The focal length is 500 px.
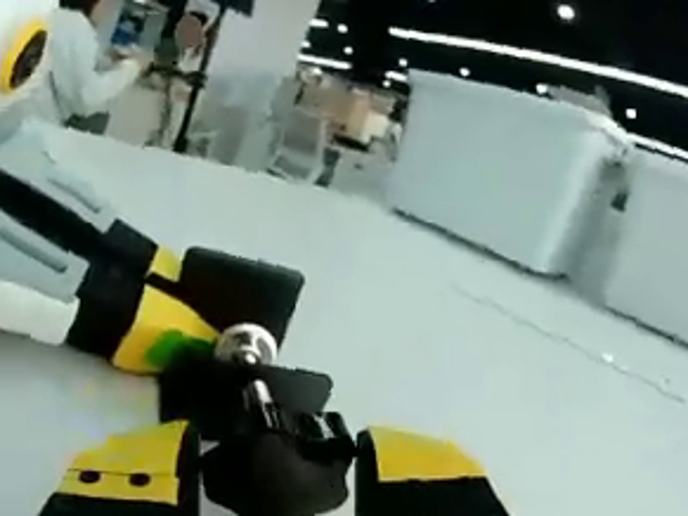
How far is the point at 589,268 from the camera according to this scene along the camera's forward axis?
0.81m

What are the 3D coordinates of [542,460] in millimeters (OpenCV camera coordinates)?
(98, 100, 216)

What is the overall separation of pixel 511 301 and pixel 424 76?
0.53 m

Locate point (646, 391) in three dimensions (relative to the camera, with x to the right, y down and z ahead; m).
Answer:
(0.263, 0.123, 0.366)

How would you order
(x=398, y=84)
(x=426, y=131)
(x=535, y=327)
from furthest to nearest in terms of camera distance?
(x=398, y=84), (x=426, y=131), (x=535, y=327)

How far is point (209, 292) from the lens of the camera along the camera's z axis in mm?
187

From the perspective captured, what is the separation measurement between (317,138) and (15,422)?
10.884 ft

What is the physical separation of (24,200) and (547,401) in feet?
1.00

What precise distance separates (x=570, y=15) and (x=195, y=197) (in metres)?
4.75

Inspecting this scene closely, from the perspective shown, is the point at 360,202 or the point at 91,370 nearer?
the point at 91,370

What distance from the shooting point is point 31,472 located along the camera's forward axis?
108 millimetres

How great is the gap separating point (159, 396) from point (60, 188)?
0.300 feet

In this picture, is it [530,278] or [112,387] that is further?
[530,278]

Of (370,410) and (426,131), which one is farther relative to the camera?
(426,131)

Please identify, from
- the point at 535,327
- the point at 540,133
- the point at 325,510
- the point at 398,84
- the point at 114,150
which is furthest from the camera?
the point at 398,84

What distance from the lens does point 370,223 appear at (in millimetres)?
750

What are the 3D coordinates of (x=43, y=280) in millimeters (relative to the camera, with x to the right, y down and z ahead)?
(-94, 10, 138)

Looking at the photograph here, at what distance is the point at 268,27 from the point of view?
4595mm

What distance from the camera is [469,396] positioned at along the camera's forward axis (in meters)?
0.27

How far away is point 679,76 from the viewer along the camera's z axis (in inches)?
157.68

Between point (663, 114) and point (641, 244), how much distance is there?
5.20 m

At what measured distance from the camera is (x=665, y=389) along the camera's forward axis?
380 millimetres

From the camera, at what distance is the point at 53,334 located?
0.14 m
